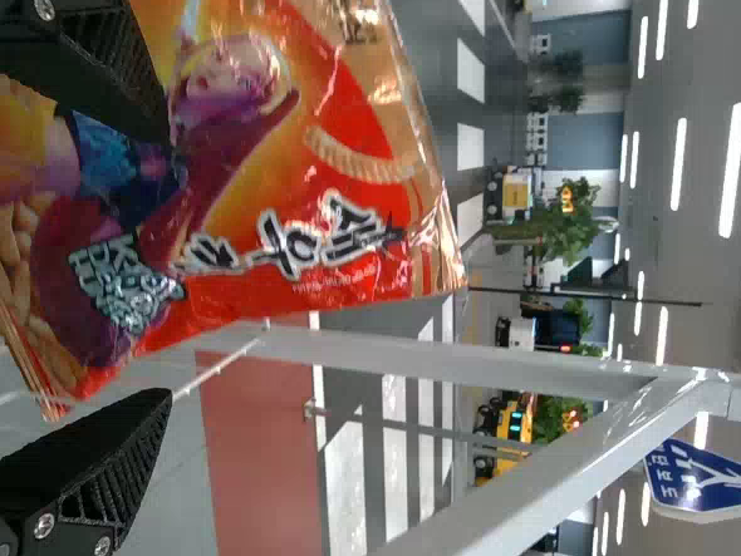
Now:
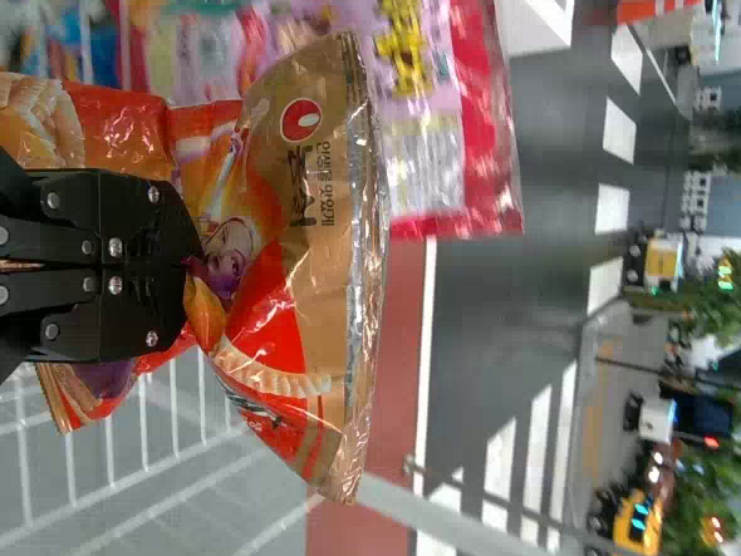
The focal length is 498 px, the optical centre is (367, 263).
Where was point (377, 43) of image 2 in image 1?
out of view
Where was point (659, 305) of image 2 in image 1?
[516, 234]
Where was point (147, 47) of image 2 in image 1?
out of view
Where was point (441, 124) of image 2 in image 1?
out of view
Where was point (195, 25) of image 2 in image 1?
out of view
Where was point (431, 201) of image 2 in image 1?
out of view
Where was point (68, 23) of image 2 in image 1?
out of view
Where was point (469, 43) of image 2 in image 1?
out of view
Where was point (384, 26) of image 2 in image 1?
out of view
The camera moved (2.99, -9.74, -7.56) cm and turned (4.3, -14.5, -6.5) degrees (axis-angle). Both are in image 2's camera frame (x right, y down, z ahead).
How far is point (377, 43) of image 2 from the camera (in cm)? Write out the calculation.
In image 1: out of view, so can't triangulate
Depth ≈ 26.9 cm
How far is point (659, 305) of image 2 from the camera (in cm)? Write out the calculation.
In image 1: (516, 234)
Lens distortion: small
Without the rotation = (516, 234) rotated by (-4.3, 14.5, 6.5) degrees = (668, 297)
Shift in x = 668 - 659 = 9 px, too small to triangulate
Depth ≈ 601.4 cm
